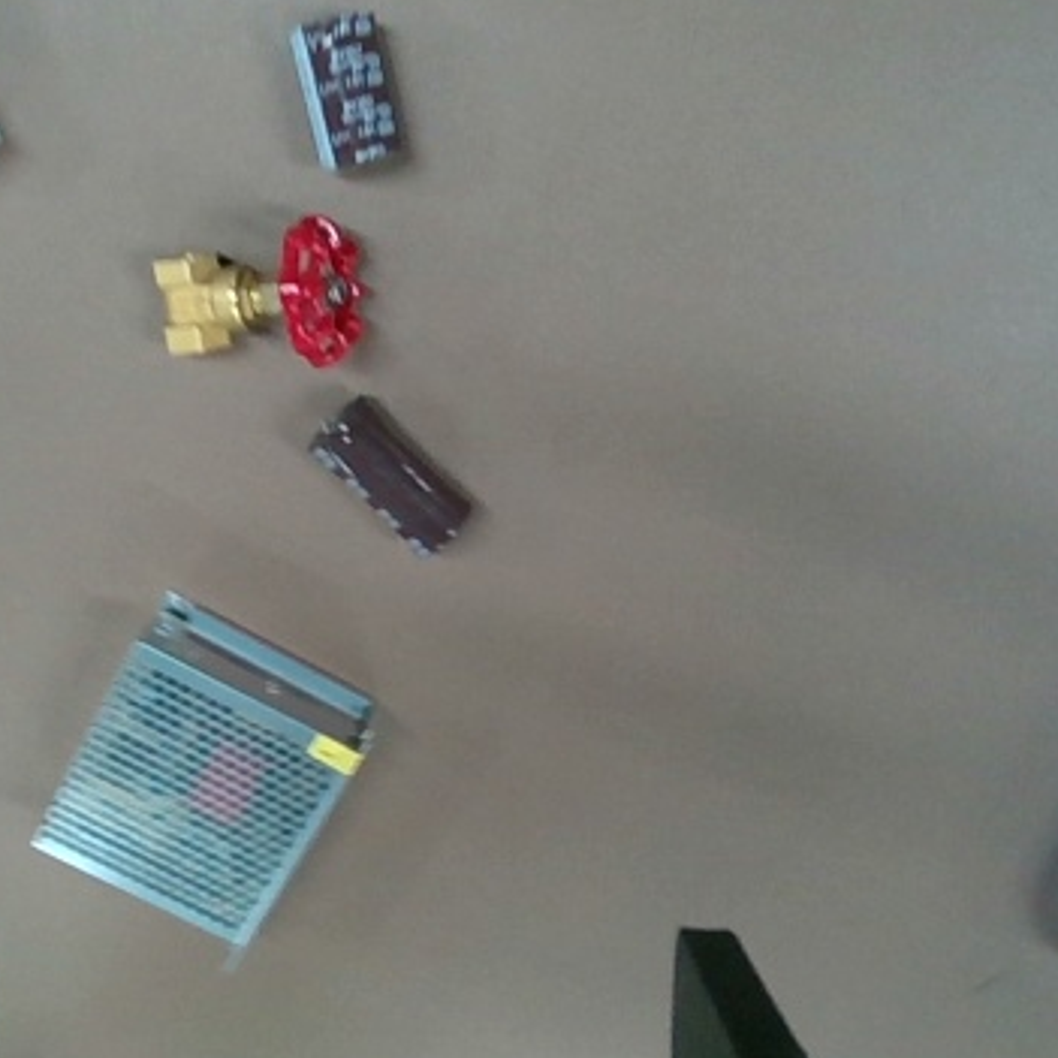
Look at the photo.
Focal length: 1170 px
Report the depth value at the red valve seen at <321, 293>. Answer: 401 mm
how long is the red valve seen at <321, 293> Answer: 50 mm
